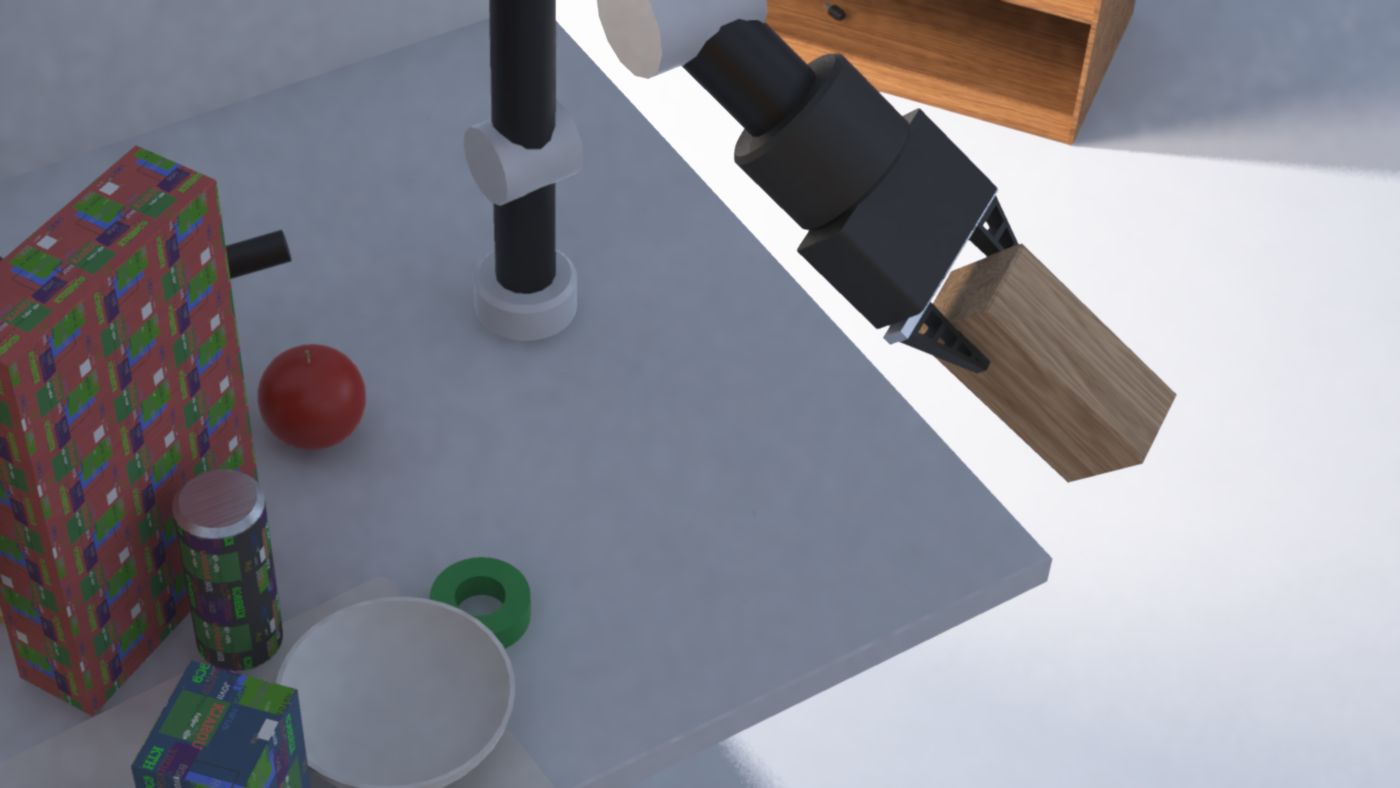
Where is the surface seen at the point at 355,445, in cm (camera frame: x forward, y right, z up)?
(157.9, -23.2, -3.5)

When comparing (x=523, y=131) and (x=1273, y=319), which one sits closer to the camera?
(x=523, y=131)

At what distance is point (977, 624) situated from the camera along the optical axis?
2.346 metres

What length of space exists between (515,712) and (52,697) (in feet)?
0.921

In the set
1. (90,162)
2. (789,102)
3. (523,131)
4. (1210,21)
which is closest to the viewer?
(789,102)

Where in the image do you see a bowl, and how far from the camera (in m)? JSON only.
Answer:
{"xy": [399, 693], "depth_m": 1.430}

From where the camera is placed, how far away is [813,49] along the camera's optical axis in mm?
2972

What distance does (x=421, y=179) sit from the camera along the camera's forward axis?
176.9cm

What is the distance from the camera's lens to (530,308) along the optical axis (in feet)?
5.346

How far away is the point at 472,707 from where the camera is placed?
1419 mm

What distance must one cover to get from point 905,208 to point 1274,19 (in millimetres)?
2088

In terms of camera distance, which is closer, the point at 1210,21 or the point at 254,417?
the point at 254,417

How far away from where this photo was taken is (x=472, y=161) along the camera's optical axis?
1573 mm

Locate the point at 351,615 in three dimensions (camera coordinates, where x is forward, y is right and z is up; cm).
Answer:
(142.9, -21.2, -13.5)

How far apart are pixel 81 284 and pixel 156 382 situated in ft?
0.344

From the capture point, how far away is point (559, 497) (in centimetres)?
155.4

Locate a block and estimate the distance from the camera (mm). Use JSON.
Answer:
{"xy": [1053, 366], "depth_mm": 1140}

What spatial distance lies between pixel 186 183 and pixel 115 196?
3.9 cm

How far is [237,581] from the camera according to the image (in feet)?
4.517
